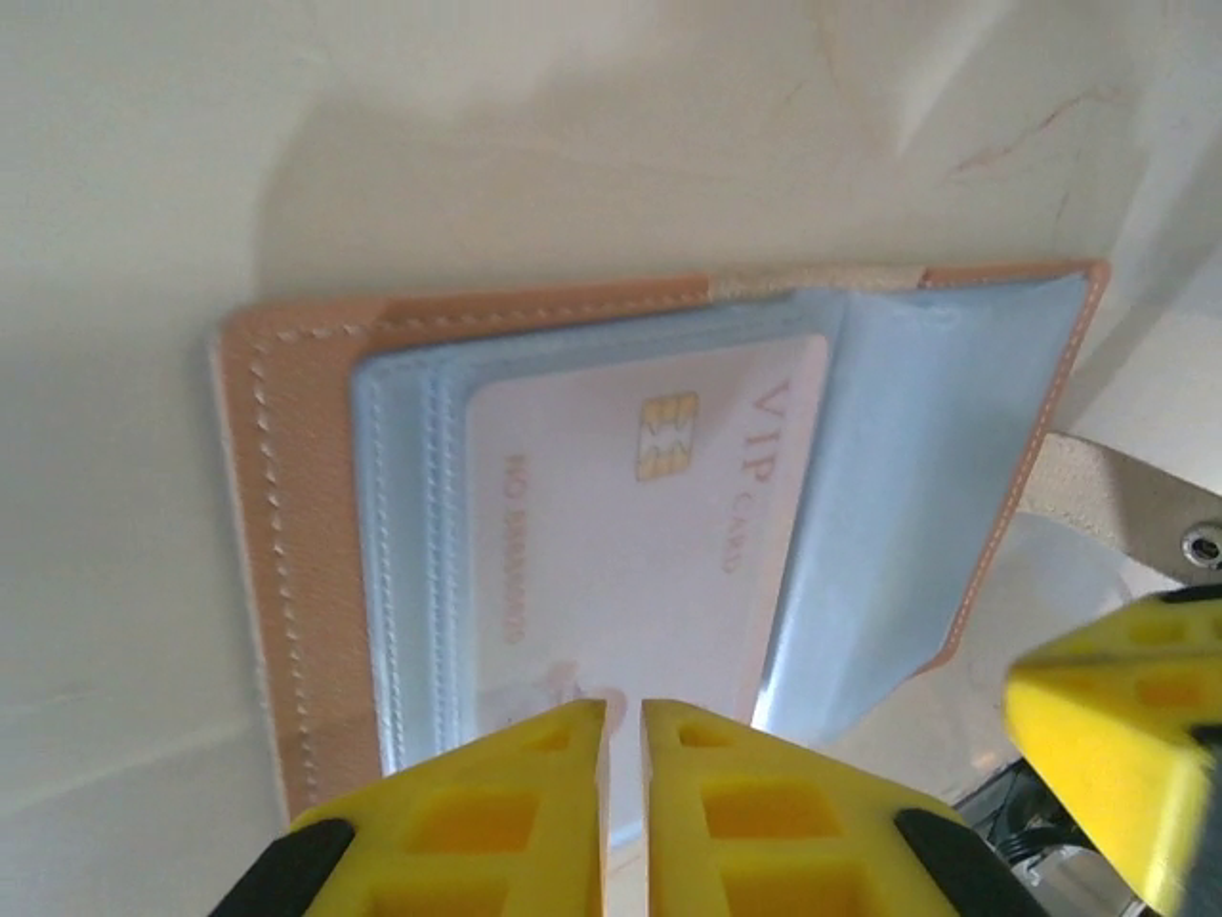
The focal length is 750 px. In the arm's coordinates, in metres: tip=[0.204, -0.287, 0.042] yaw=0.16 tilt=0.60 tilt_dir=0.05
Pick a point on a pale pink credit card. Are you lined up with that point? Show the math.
Pale pink credit card: at (650, 526)
Going straight down, the gripper lands at: (552, 652)
Gap right in the picture ~ 0.017 m
Gap up in the picture ~ 0.016 m
Picture right, in the arm's axes = (cos(yaw), sin(yaw)) = (cos(0.16), sin(0.16)) = (0.987, 0.159)
Picture up, in the arm's axes = (-sin(yaw), cos(yaw)) = (-0.159, 0.987)
Move = gap right * picture right + gap up * picture up = 0.017 * (0.987, 0.159) + 0.016 * (-0.159, 0.987) = (0.014, 0.018) m
New position = tip + move = (0.204, -0.287) + (0.014, 0.018) = (0.218, -0.269) m
Distance to move = sqrt(0.014**2 + 0.018**2) = 0.023 m
Lined up (within 0.02 m)? 0.023 >= 0.02, so no
